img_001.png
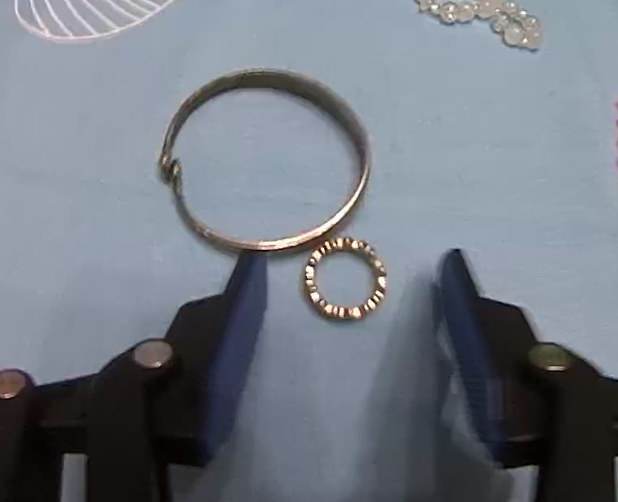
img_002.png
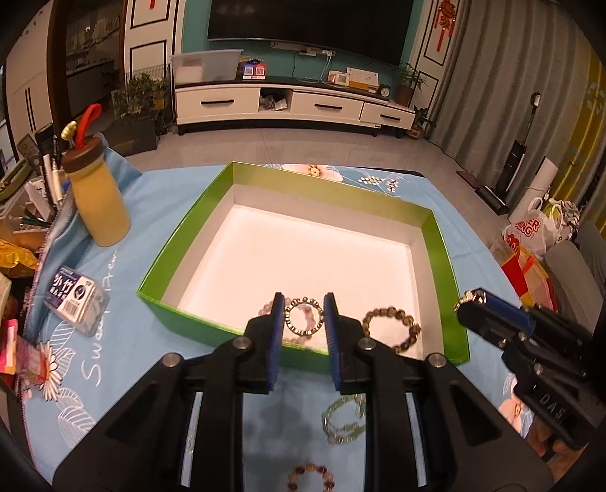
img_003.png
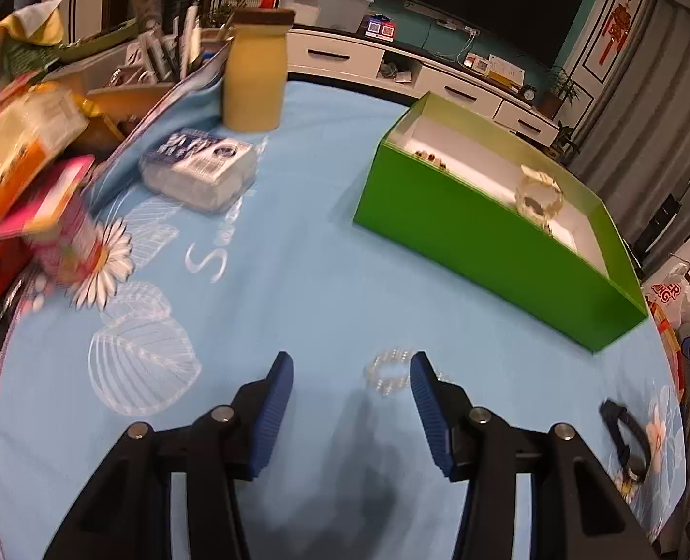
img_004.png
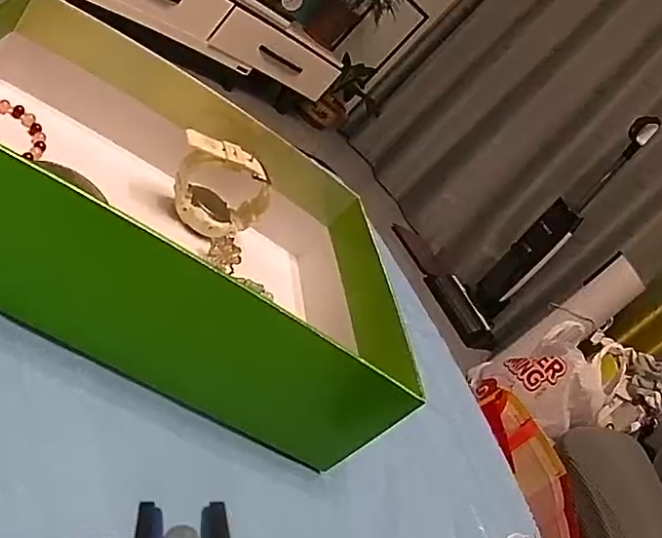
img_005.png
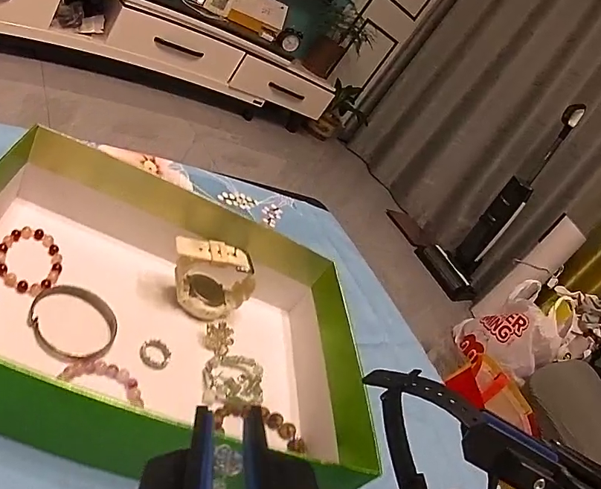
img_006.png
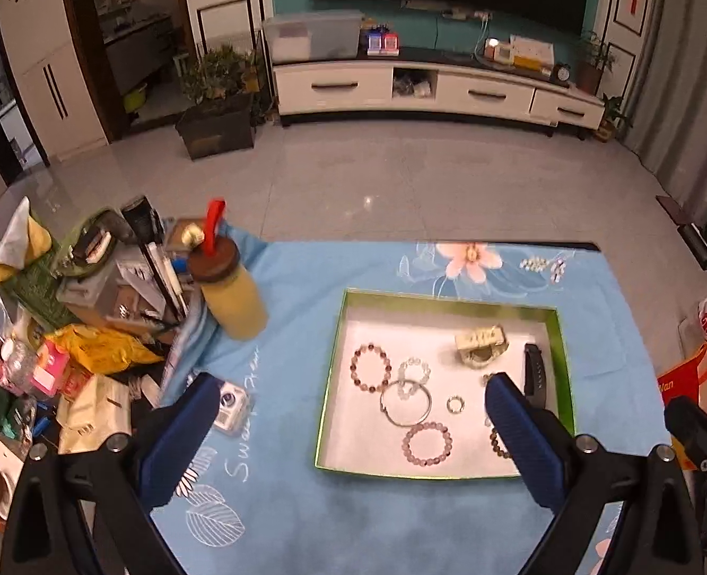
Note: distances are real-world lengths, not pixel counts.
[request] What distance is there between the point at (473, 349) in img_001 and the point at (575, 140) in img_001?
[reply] 11 cm
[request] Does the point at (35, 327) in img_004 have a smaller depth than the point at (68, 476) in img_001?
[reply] No
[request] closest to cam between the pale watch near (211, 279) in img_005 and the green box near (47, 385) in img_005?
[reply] The green box
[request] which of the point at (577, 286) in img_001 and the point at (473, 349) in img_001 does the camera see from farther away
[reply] The point at (577, 286) in img_001
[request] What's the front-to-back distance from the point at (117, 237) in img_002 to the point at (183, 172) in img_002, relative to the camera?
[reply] 11 cm
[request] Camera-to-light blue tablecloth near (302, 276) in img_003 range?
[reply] 19 cm
